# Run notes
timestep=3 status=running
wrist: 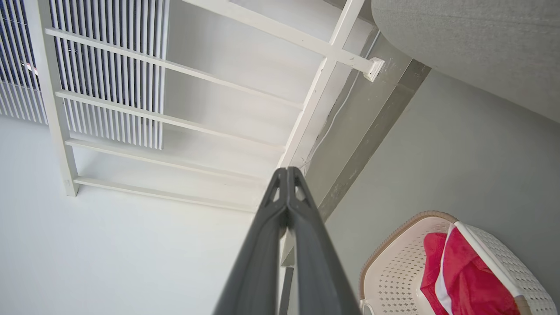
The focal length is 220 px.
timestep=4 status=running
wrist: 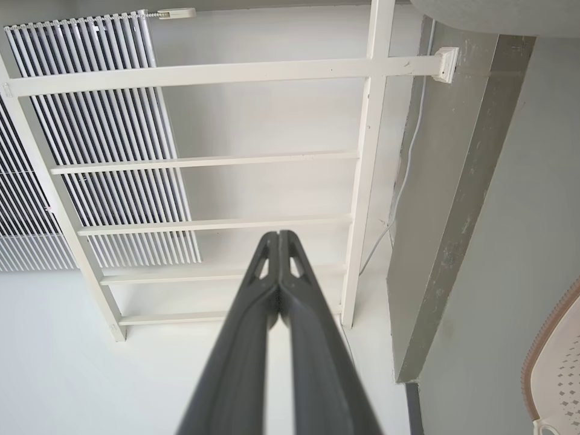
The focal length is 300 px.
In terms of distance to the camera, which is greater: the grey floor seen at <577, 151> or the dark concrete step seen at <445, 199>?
The dark concrete step.
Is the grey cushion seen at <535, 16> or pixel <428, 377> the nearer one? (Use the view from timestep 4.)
The grey cushion seen at <535, 16>.
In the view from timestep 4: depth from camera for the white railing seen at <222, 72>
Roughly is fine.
59 cm.
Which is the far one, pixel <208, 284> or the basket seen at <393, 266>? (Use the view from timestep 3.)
Pixel <208, 284>.
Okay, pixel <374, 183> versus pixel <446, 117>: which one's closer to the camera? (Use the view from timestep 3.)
Pixel <446, 117>.
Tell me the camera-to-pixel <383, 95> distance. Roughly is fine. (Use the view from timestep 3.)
65 cm.
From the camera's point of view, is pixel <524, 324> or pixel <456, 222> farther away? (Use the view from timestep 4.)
Pixel <456, 222>.
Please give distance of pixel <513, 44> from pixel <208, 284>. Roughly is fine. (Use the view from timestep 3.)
122 cm.
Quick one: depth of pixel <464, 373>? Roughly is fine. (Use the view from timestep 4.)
73 cm.
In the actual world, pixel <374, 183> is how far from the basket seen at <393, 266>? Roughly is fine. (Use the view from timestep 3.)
24 cm.
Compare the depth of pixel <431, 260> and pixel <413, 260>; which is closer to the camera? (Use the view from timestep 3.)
Pixel <431, 260>.
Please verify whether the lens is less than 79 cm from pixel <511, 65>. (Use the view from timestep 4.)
Yes.
